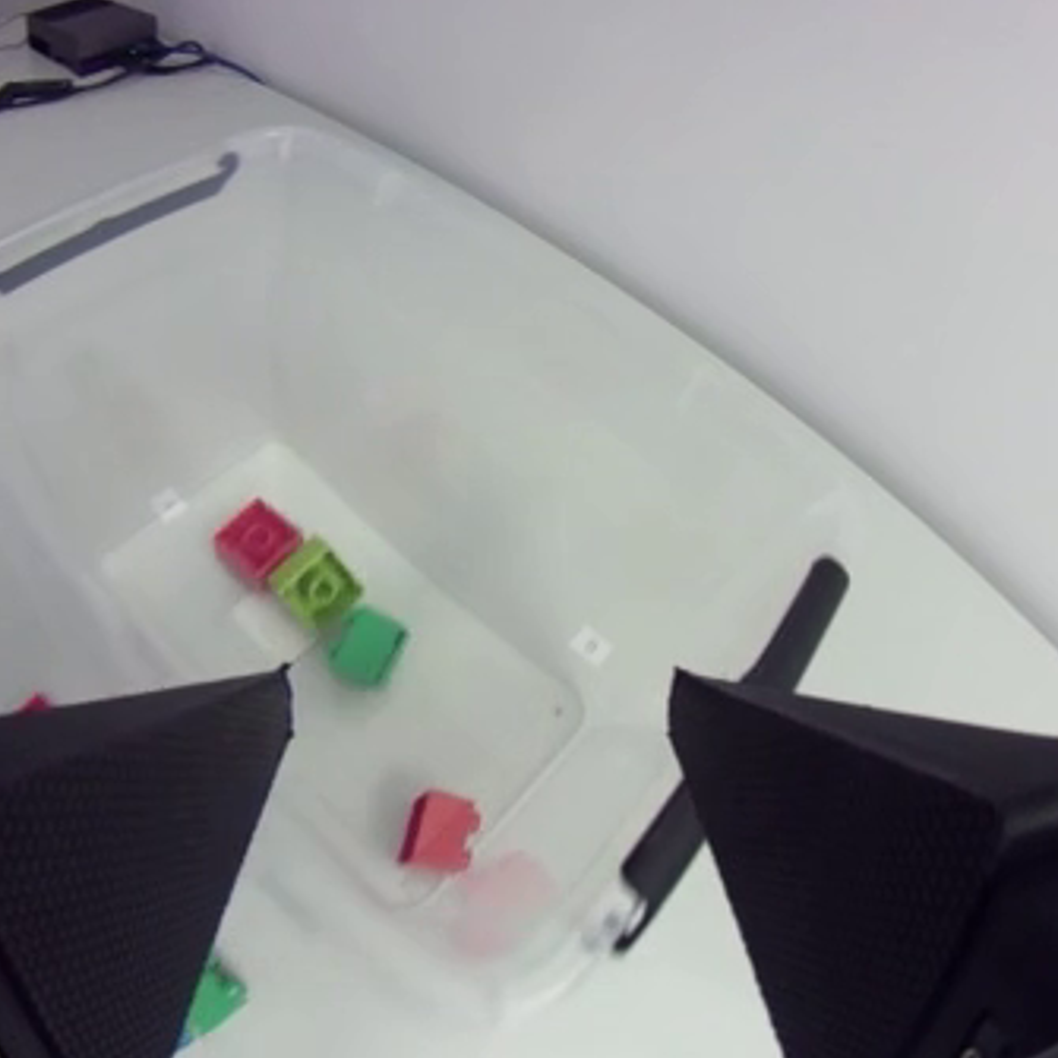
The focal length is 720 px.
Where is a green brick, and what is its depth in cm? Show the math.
Location: (317, 589)
Endpoints: (290, 554), (339, 616)
Span in pixels = √((339 − 290)² + (616 − 554)²) = 79 px
Actual span ≈ 3.6 cm
Depth = focal length × actual span / span in pixels = 720 × 3.6 / 79 = 32.8 cm
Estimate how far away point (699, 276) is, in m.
0.508
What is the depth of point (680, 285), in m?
0.523
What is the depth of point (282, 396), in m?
0.370
